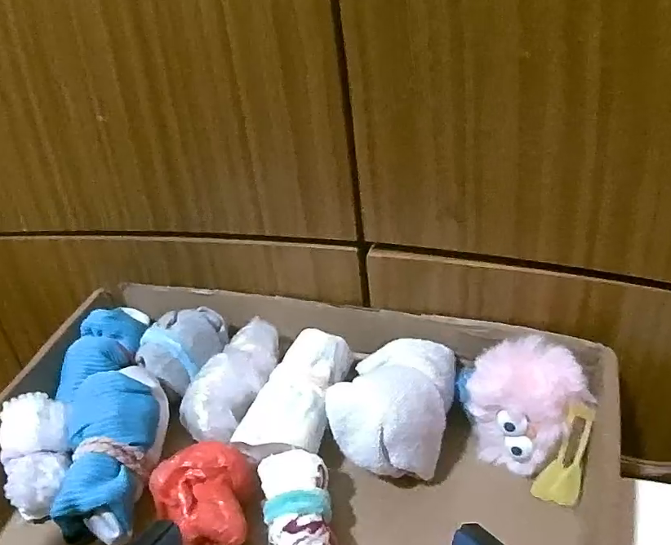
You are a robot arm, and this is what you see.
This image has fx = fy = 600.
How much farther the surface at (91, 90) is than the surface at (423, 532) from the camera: 0.058 m.
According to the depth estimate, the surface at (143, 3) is 0.279 m from the camera.
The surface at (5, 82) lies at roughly 0.334 m from the camera.
